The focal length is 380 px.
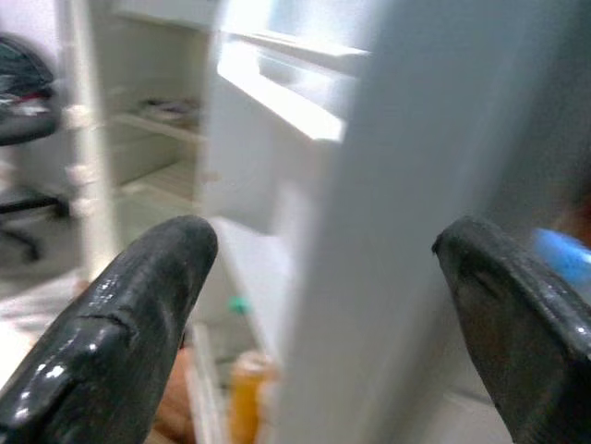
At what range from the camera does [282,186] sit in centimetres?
45.8

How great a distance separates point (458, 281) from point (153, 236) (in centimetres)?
7.1

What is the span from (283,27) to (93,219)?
2.093 ft

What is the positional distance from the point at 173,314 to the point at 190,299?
0.037 feet

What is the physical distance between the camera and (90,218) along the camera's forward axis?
32.41 inches

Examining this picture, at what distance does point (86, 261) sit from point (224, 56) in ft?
2.143

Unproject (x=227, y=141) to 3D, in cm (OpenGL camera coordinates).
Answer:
(-8.5, 9.6, -47.5)

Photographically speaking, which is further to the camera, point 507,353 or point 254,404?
point 254,404

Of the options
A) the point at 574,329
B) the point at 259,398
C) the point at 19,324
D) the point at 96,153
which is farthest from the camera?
the point at 19,324

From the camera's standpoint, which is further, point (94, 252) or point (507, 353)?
point (94, 252)

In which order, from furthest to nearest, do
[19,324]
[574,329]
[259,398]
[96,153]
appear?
[19,324] → [96,153] → [259,398] → [574,329]

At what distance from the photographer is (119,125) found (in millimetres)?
812

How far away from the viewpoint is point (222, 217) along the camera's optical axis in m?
0.510

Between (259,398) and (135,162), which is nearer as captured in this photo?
(259,398)

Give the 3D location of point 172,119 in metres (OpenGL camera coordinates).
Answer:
(-0.251, 0.198, -0.762)

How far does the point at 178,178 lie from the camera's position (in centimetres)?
90.3

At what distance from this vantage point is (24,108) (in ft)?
3.697

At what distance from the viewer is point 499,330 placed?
74mm

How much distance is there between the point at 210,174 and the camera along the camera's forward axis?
0.495 m

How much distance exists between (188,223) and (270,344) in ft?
0.853

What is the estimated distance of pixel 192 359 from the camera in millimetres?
621

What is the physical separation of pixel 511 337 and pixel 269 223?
0.418 meters

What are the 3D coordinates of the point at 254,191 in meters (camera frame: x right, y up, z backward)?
(-0.054, 0.034, -0.503)
